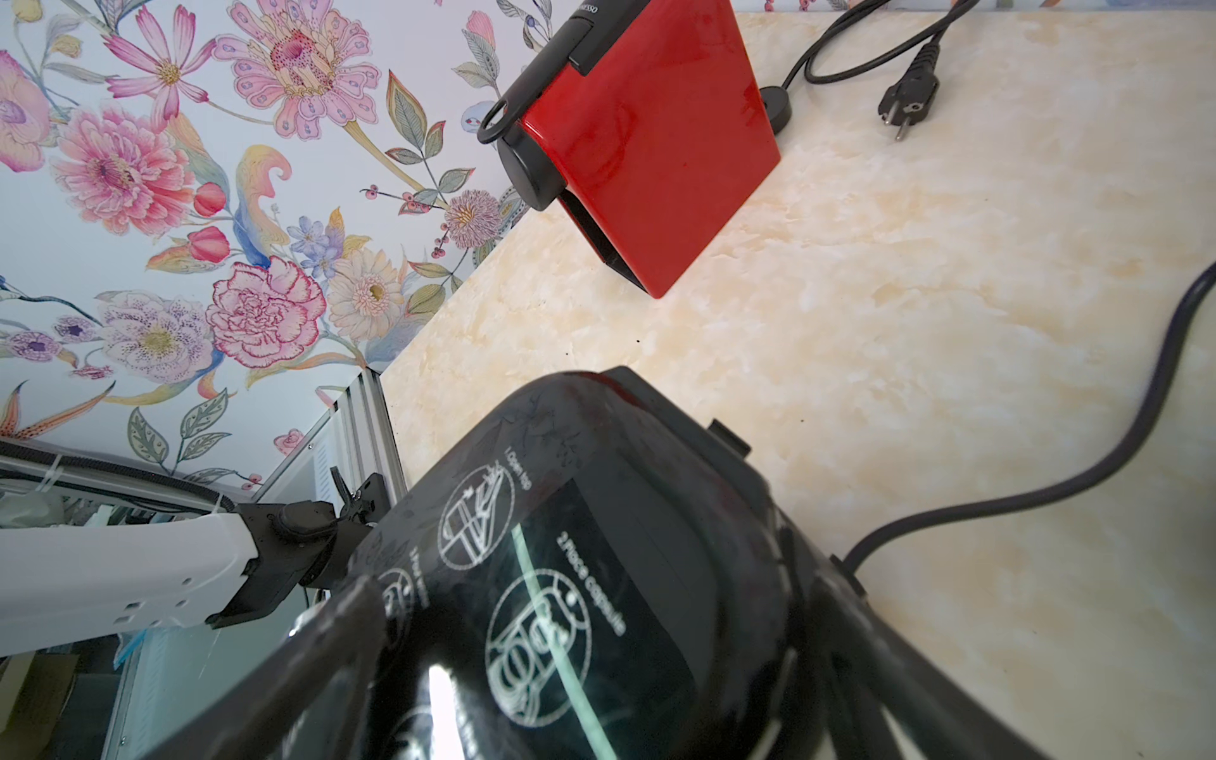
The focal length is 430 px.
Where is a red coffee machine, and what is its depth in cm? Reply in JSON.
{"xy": [627, 128], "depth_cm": 33.2}
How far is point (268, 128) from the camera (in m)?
0.504
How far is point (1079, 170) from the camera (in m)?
0.278
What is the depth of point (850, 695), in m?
0.083
